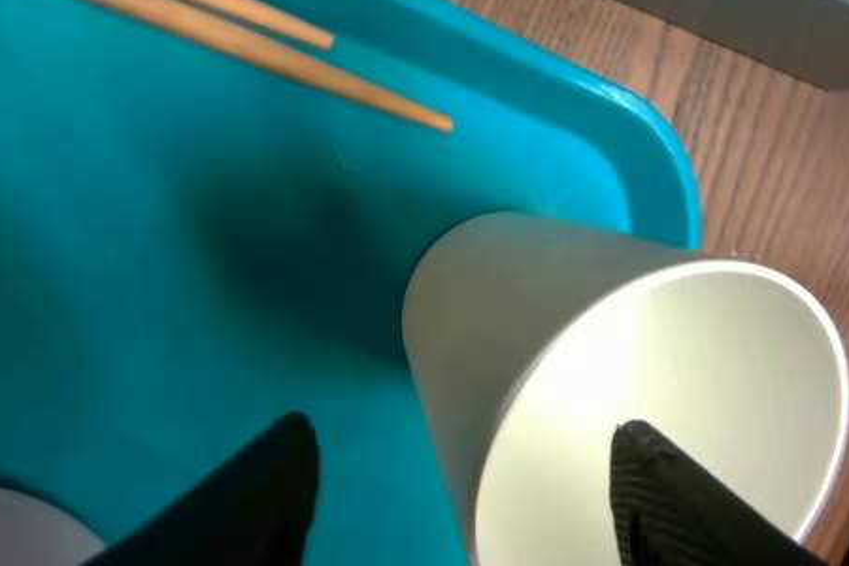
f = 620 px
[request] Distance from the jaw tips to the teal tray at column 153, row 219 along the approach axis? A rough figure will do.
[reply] ~2 in
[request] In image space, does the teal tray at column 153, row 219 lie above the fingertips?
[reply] yes
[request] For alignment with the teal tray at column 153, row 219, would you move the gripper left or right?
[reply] left
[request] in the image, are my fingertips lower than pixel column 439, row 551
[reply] no
